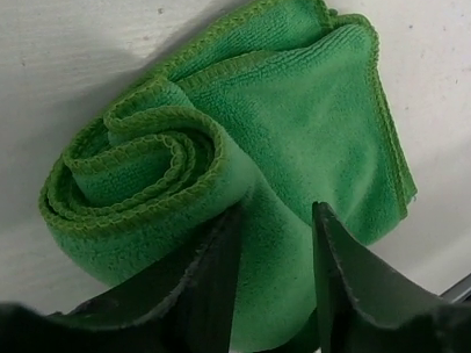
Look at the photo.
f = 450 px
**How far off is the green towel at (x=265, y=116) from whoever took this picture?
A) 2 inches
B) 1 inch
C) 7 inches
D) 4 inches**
C

